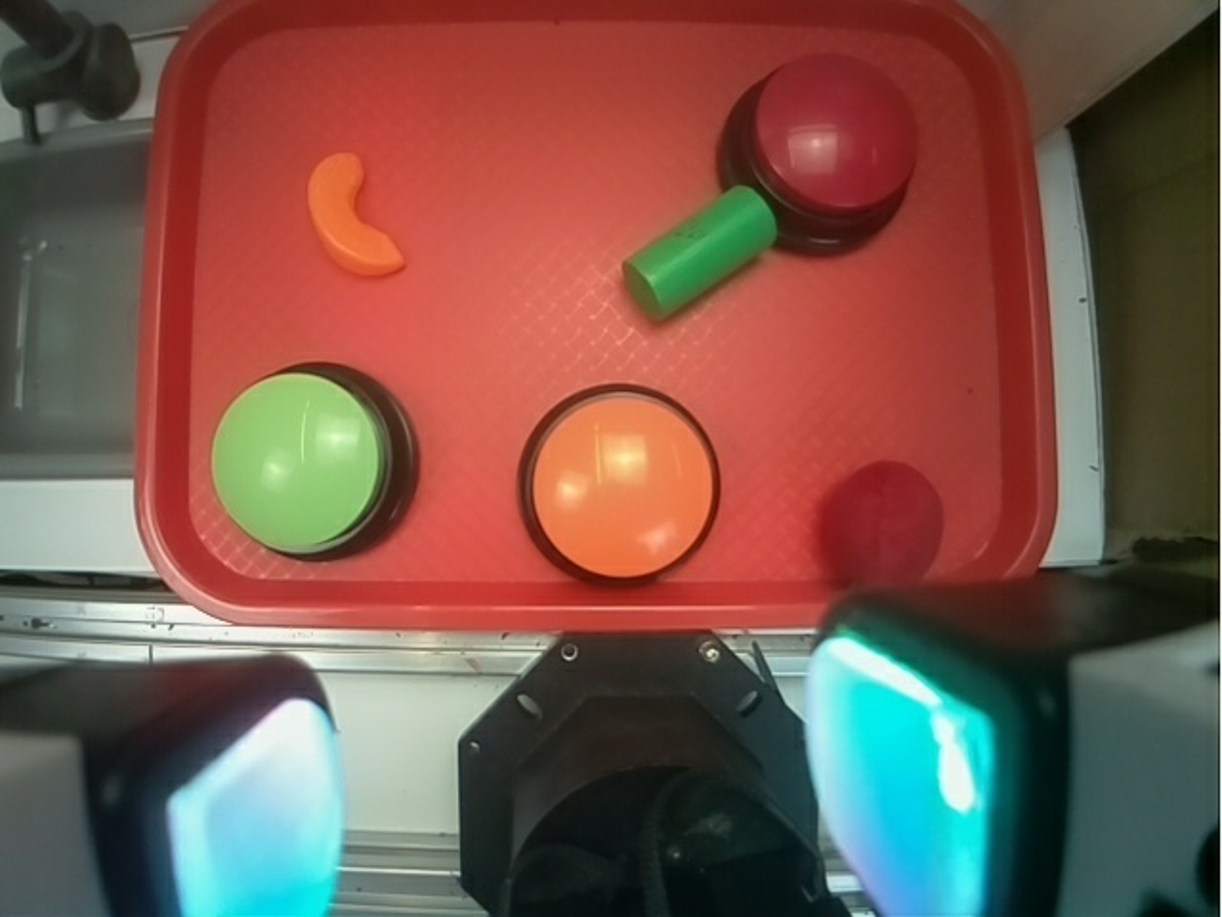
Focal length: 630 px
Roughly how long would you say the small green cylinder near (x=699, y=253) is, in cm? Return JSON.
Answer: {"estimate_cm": 7.0}
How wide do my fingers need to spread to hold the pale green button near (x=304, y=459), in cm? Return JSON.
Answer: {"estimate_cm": 7.0}
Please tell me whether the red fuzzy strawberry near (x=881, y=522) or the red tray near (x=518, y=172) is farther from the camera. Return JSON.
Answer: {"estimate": "red tray"}
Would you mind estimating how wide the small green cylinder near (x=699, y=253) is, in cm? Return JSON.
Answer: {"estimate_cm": 3.0}
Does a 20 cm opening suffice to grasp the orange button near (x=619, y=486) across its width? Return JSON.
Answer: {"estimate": true}
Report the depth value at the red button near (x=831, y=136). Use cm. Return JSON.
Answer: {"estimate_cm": 26.3}
